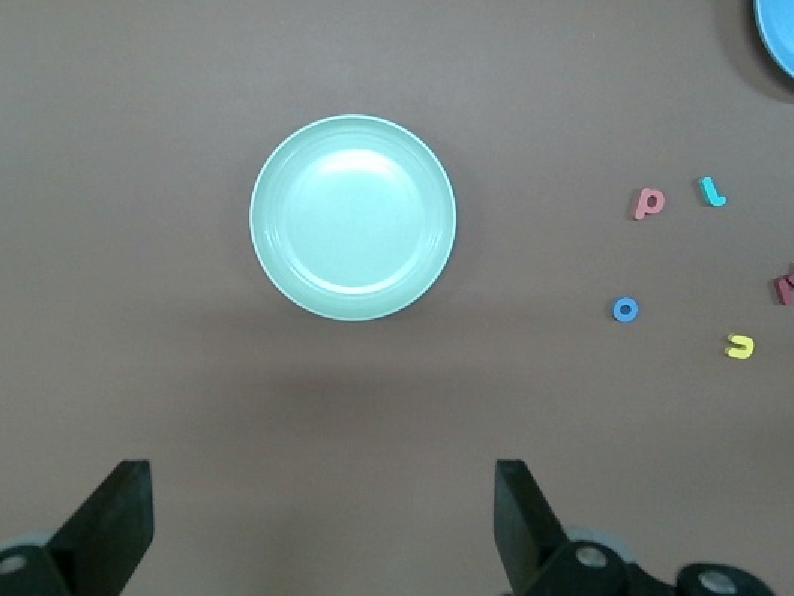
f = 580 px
Would a ruler show the blue plate at x=351, y=201 as wider than 40 cm?
A: No B: Yes
A
Depth of the blue plate at x=351, y=201 from the viewer?
A: 57 cm B: 97 cm
A
